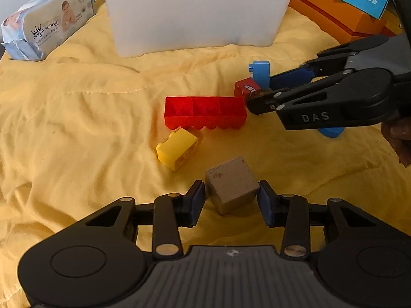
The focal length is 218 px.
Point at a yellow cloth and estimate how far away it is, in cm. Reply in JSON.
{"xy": [85, 110], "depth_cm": 18.5}
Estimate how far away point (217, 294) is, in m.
0.04
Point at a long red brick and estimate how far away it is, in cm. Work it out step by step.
Position in the image: (204, 111)
Edges: (164, 113), (247, 112)
Apparent size = sqrt((247 - 164)^2 + (113 - 112)^2) = 83 px
Physical size: about 7.4 cm
Distance = focal length * physical size / apparent size = 218 * 7.4 / 83 = 19.4 cm
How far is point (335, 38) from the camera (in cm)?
38.2
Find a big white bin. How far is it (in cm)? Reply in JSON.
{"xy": [196, 2], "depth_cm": 22.2}
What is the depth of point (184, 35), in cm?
26.0
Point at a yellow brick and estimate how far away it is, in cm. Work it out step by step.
Position in the image: (177, 148)
Edges: (161, 163), (191, 133)
Apparent size = sqrt((191 - 161)^2 + (163 - 133)^2) = 42 px
Physical size: about 3.6 cm
Distance = focal length * physical size / apparent size = 218 * 3.6 / 42 = 18.7 cm
